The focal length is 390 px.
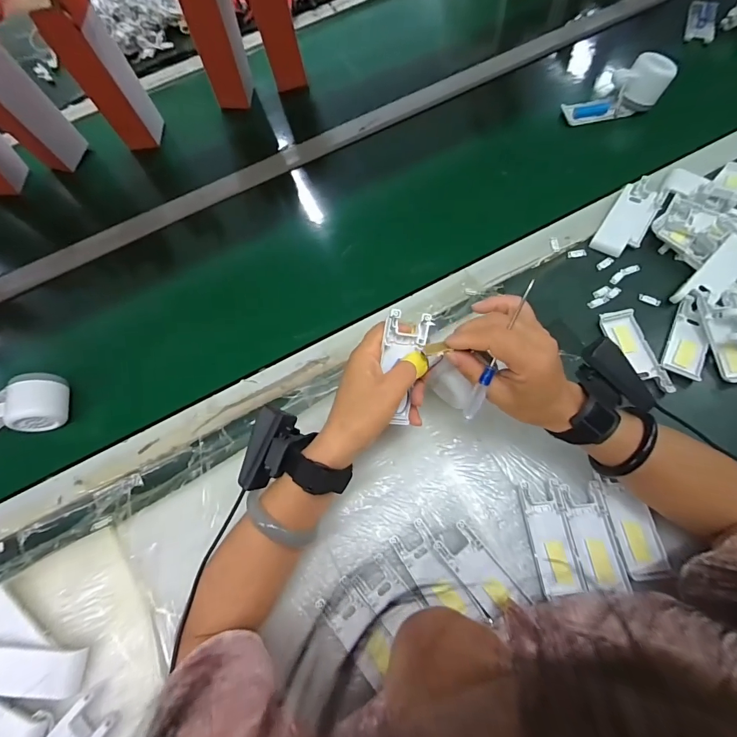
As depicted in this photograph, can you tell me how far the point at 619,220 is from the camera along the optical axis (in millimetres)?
505

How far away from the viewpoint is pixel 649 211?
1.652ft

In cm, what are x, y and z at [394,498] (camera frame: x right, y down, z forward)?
(2.7, 13.7, 40.9)

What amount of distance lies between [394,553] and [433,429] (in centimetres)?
13.1

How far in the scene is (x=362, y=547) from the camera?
39.6 cm

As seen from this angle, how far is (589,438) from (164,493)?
437 millimetres

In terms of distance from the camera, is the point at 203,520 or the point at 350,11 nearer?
the point at 203,520

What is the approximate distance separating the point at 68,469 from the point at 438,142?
0.731m

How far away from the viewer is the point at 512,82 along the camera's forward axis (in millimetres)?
624

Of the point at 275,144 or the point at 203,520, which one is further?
the point at 275,144

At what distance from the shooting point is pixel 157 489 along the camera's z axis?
0.439 m

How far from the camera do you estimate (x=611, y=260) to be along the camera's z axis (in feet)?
1.639

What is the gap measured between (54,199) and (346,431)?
76.7 centimetres

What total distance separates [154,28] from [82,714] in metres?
1.090

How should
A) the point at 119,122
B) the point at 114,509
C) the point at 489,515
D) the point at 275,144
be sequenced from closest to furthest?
1. the point at 489,515
2. the point at 114,509
3. the point at 119,122
4. the point at 275,144

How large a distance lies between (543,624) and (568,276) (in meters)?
0.392

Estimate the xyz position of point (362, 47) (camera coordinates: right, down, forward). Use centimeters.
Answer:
(-1.2, -61.8, 74.9)

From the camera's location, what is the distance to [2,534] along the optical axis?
431mm

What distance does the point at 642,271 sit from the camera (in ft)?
1.593

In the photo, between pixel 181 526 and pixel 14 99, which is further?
pixel 14 99

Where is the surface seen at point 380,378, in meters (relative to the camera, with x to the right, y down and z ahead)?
(0.010, 0.008, 0.322)

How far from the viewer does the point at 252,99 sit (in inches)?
27.60

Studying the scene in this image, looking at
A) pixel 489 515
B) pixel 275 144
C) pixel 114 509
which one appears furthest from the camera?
pixel 275 144
